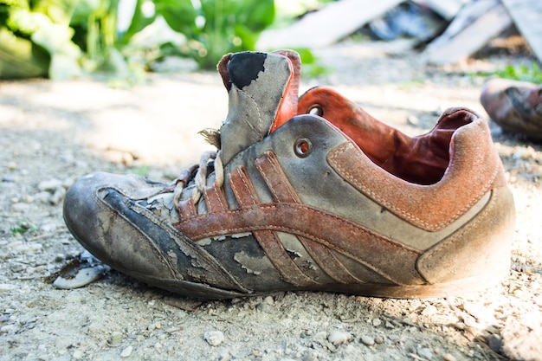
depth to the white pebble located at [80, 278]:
56.7 cm
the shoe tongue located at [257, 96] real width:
7.8 cm
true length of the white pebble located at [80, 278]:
4.0 cm
